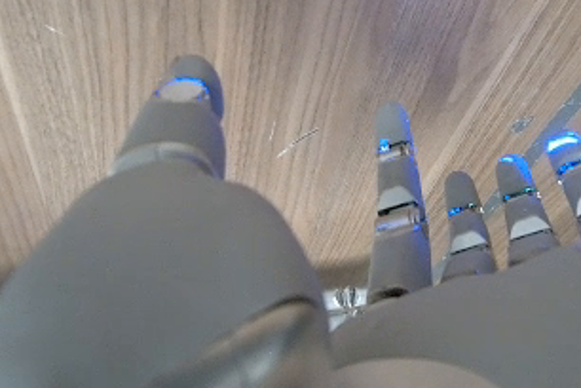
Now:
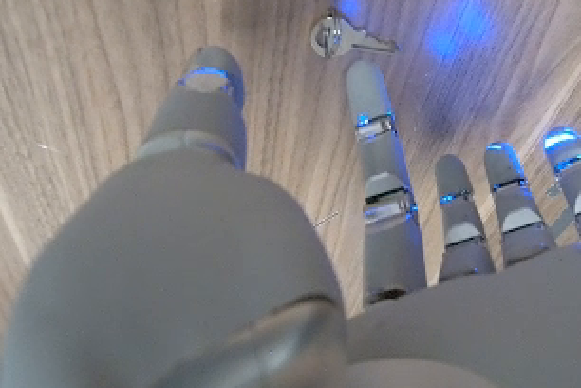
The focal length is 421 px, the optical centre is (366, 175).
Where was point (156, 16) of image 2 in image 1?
out of view
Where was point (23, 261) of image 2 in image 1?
[26, 149]
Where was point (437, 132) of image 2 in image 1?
[411, 52]
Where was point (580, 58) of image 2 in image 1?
out of view
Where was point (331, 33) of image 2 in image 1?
out of view
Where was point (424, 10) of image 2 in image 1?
out of view
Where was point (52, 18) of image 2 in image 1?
out of view
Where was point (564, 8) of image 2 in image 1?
out of view
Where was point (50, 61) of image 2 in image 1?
out of view
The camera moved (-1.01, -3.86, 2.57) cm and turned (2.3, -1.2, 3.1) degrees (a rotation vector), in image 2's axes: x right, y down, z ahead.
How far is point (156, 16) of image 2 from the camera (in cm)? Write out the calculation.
Match in image 1: out of view, so can't triangulate
Estimated depth ≈ 16.1 cm
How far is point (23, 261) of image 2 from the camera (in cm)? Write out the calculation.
Match in image 1: (26, 149)
Lens distortion: small, but non-square pixels can throw off triangulation
Estimated depth ≈ 24.3 cm
